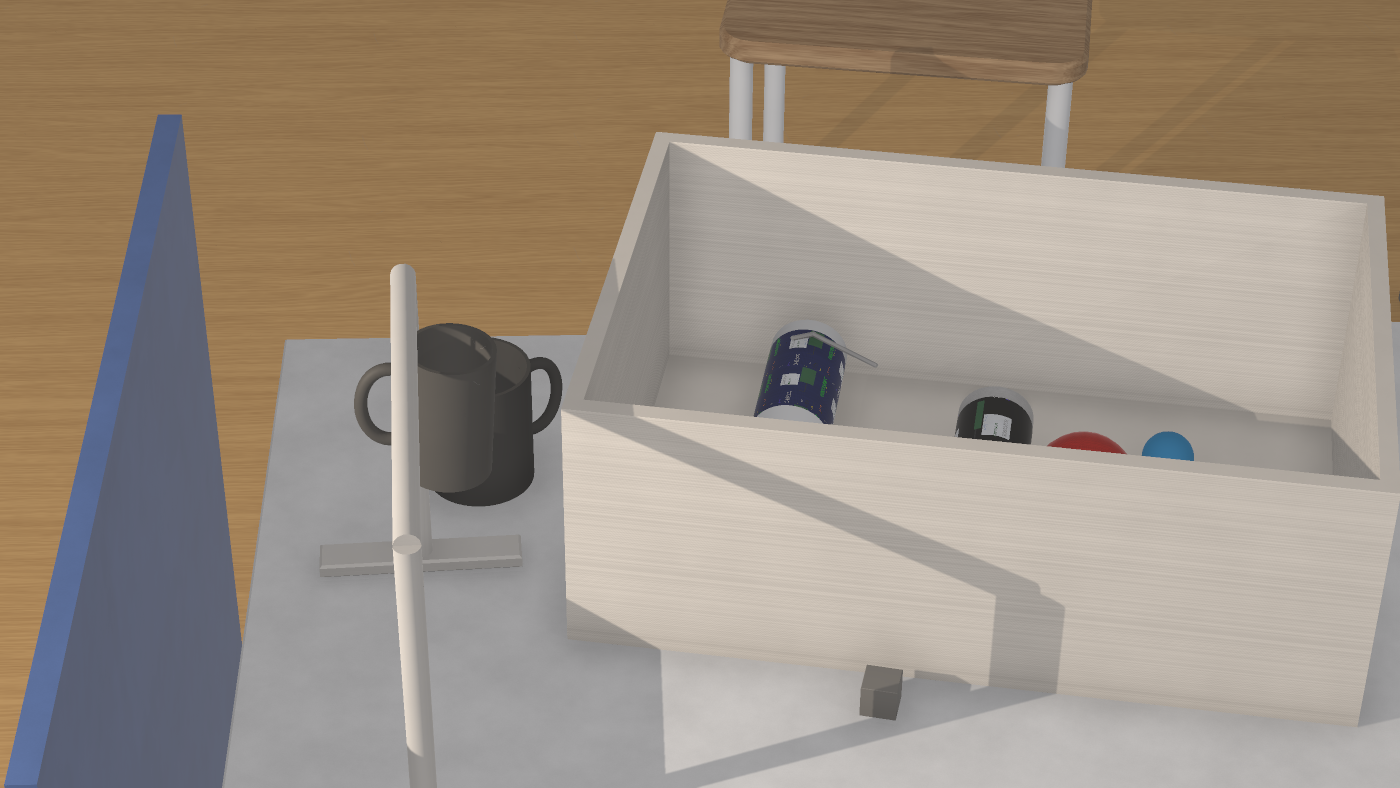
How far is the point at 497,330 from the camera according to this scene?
12.243 ft

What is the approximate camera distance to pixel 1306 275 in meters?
2.38

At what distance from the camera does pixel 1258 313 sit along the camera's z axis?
2408mm

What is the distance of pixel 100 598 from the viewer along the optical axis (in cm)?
200.2

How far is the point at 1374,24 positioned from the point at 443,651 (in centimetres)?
263.7

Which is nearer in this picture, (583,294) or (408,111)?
(583,294)

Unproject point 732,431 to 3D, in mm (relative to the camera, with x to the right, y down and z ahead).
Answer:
(23, 27, 2083)

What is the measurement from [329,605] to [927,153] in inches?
79.02

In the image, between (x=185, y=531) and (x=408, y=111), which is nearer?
(x=185, y=531)

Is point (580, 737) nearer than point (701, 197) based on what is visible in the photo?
Yes

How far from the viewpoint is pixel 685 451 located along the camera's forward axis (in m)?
2.10

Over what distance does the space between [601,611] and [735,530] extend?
0.14 m

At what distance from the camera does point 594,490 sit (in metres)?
2.13

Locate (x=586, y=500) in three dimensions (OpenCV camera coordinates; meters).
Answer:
(-0.084, 0.079, 2.142)

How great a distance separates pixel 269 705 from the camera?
216.1cm

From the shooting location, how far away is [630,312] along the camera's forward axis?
2.29 metres

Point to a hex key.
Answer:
(835,346)

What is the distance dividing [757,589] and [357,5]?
2467 mm
